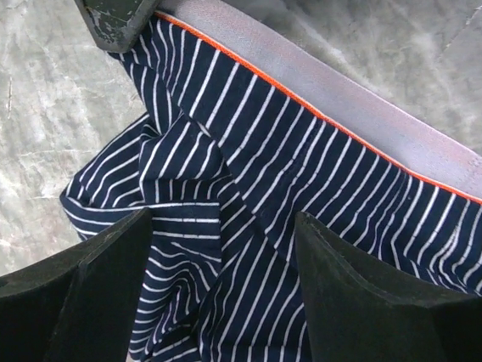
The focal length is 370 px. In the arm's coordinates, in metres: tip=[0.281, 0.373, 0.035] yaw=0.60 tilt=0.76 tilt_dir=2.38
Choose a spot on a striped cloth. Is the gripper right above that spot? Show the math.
Striped cloth: at (229, 158)
Where the gripper would land: (220, 219)
Error right in the image ≈ 0.005 m
Error up in the image ≈ 0.025 m
Image right, in the arm's axes = (cos(yaw), sin(yaw)) = (cos(0.60), sin(0.60)) = (0.825, 0.565)
Image up, in the arm's axes = (-sin(yaw), cos(yaw)) = (-0.565, 0.825)
Move = error right × image right + error up × image up = 0.005 × (0.825, 0.565) + 0.025 × (-0.565, 0.825) = (-0.010, 0.023) m
New position = tip + move = (0.281, 0.373) + (-0.010, 0.023) = (0.271, 0.396) m
Distance to move = √((-0.010)² + 0.023²) = 0.025 m
Lined up (within 0.02 m)? 0.025 ≥ 0.02, so no
